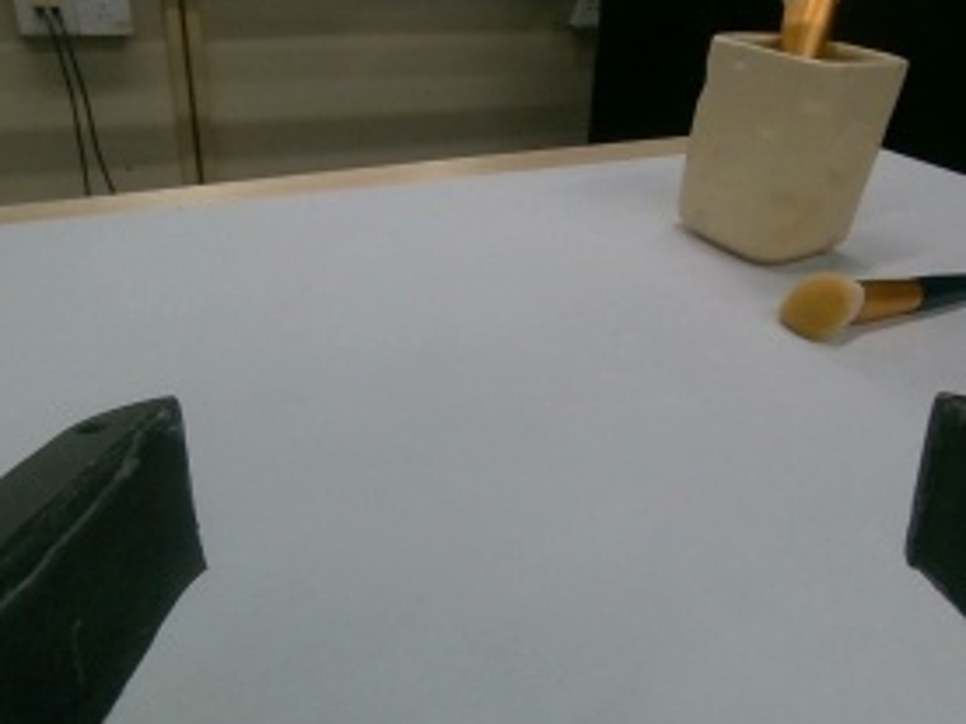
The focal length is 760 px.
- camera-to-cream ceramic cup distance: 37.9 centimetres
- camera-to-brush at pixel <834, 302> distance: 34.8 centimetres
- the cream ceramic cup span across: 9.5 centimetres
